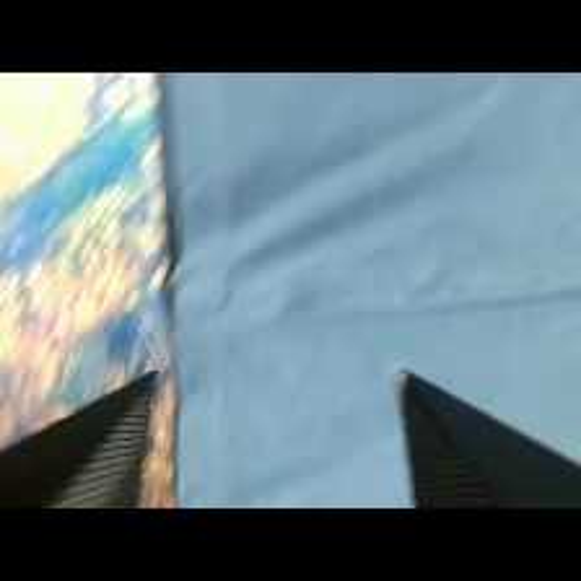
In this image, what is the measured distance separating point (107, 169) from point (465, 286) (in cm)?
18.1

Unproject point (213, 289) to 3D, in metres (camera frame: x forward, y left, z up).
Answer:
(0.283, 0.026, 0.005)

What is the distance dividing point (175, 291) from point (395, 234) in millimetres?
106

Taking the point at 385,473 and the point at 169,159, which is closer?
the point at 169,159

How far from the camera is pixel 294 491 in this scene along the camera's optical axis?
1.127ft

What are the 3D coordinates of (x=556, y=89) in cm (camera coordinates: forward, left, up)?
(28.3, -12.9, 9.6)

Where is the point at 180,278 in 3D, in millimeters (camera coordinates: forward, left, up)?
(278, 40, 10)

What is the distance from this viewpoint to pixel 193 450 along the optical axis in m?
0.314

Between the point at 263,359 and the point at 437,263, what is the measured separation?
9.7cm

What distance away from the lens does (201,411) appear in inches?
12.06

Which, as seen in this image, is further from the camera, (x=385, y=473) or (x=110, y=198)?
(x=385, y=473)

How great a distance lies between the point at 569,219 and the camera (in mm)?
312

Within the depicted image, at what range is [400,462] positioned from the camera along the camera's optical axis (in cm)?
35.3

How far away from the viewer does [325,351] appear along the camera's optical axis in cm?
30.9

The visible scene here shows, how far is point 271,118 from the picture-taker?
26.3cm

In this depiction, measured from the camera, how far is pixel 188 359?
29.4 cm

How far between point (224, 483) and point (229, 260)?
0.125 meters

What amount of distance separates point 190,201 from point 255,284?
4.9cm

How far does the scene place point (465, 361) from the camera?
1.092ft

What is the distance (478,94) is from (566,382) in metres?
0.179

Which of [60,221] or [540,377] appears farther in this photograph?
[540,377]
